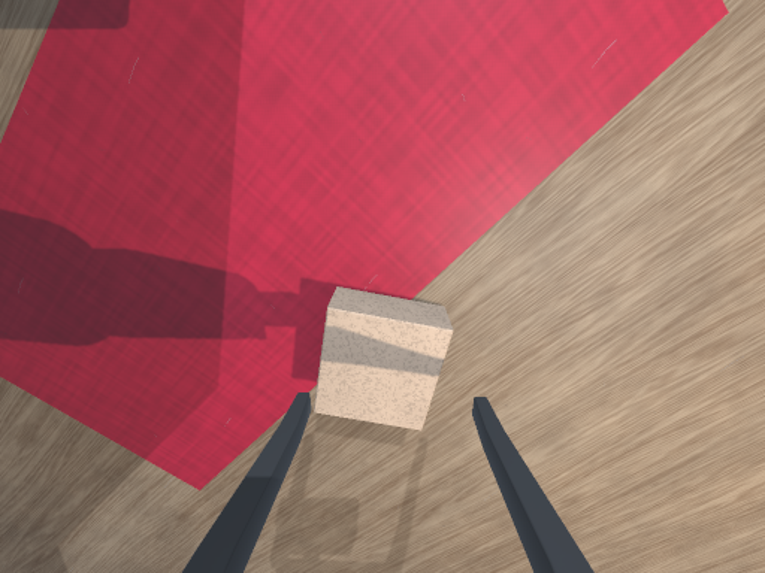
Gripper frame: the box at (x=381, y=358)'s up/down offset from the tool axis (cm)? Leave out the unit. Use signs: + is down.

-0.9

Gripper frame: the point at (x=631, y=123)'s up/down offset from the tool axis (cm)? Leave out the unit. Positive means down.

-13.3

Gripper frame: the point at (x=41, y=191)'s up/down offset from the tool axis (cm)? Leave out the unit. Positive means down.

-9.8

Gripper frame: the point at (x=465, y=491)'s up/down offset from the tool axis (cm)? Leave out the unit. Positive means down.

15.0

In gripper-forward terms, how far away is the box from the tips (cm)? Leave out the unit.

2.6

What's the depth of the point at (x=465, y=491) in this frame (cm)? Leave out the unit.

26.1

